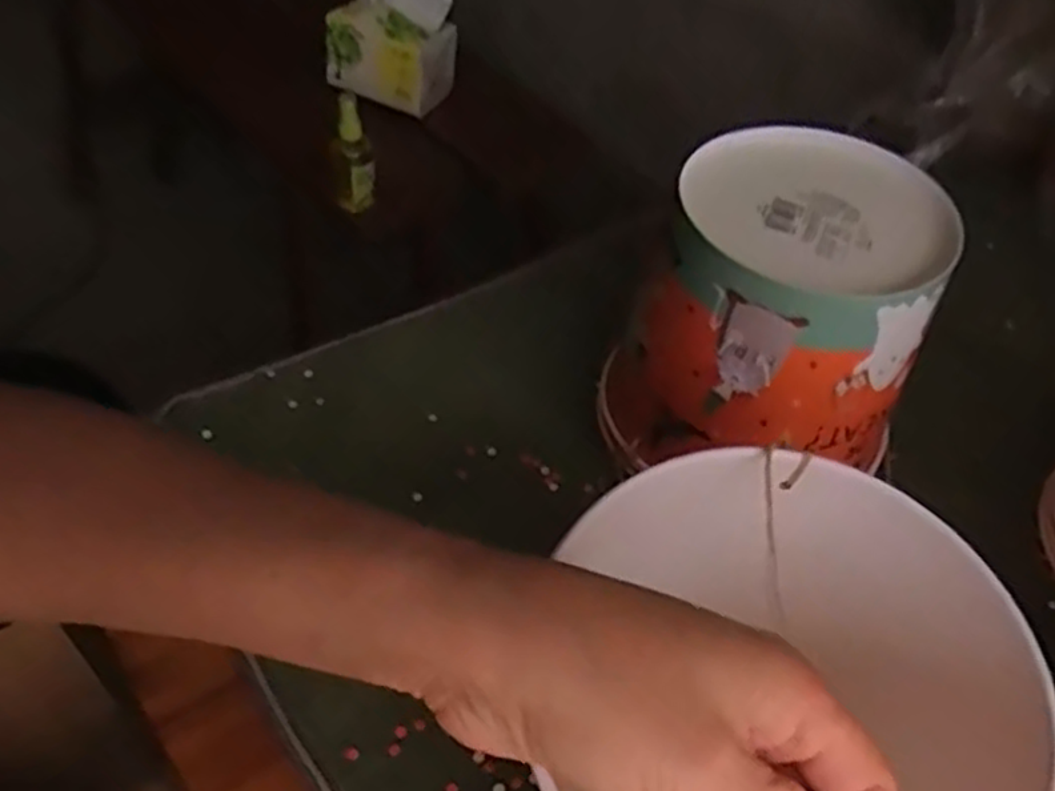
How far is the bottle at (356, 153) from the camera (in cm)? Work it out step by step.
Edges: (347, 91), (358, 214)
Real span ≈ 13.1 cm
Apparent span = √((358 − 347)² + (214 − 91)²) = 123 px
Focal length ≈ 870 px
Distance from the camera = focal length × real span / apparent span = 870 × 13.1 / 123 = 92.7 cm
